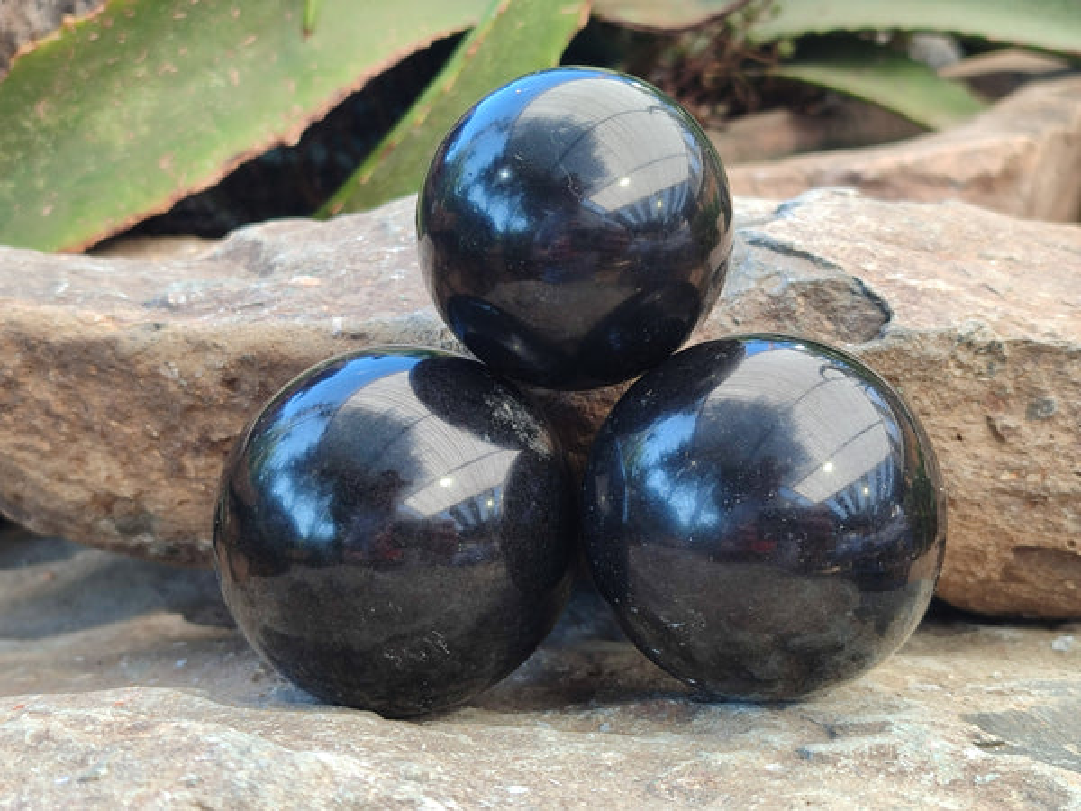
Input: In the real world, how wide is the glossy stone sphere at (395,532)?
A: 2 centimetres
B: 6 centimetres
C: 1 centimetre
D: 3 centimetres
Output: B
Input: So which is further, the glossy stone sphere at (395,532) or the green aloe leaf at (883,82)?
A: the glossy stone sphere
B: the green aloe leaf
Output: B
